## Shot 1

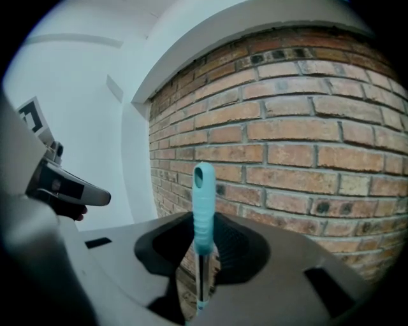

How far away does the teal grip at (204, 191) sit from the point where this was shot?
Roughly 9.6 cm.
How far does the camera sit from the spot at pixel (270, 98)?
Roughly 18.7 cm.
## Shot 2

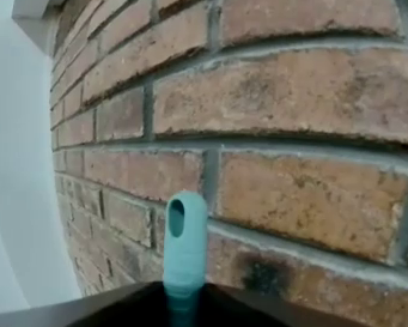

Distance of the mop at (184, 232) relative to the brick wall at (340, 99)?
Roughly 10.4 cm.
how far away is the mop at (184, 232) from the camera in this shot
Roughly 8.8 cm.
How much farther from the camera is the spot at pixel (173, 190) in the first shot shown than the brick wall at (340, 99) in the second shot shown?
39.5 cm.
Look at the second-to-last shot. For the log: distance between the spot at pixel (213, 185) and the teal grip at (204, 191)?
Roughly 1.1 cm.
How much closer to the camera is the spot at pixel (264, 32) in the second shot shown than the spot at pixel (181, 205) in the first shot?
34.6 cm.
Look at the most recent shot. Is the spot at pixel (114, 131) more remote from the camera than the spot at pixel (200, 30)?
Yes.
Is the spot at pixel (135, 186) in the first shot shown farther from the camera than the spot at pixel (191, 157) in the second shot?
Yes.
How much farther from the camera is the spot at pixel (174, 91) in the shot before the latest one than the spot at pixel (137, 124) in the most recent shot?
24.9 cm.
